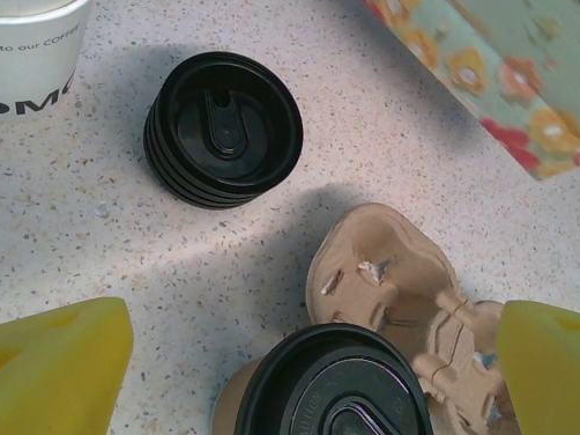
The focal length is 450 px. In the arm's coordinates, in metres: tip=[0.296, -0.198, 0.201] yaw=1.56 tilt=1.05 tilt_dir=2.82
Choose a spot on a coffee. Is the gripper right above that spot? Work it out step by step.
Coffee: pixel (331, 389)
Going straight down, the gripper lands at: (148, 367)
Gap right in the image: about 0.054 m
Gap up in the image: about -0.010 m
Image right, in the arm's axes = (cos(yaw), sin(yaw)) = (cos(1.56), sin(1.56)) = (0.011, 1.000)
Image up, in the arm's axes = (-sin(yaw), cos(yaw)) = (-1.000, 0.011)
Move = gap right * image right + gap up * image up = 0.054 * (0.011, 1.000) + (-0.010) * (-1.000, 0.011) = (0.011, 0.054) m
Goal = tip + move = (0.296, -0.198) + (0.011, 0.054) = (0.307, -0.144) m
Distance to move = sqrt(0.011^2 + 0.054^2) = 0.055 m
Lined up (within 0.02 m)? 0.055 >= 0.02, so no
